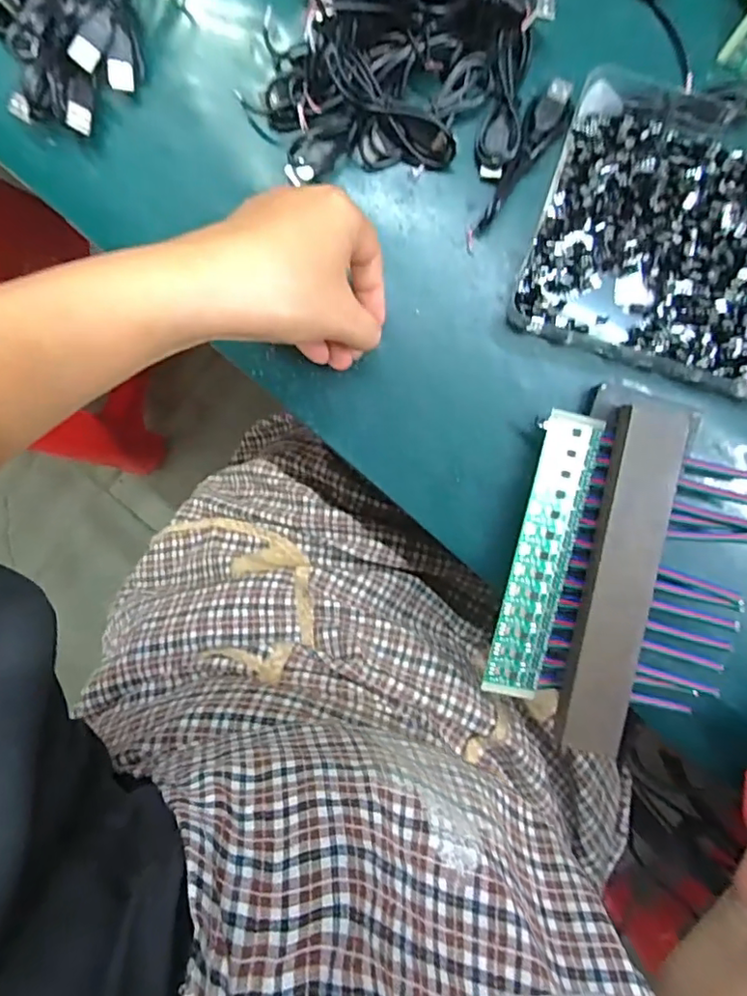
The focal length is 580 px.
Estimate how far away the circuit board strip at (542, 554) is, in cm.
33.5
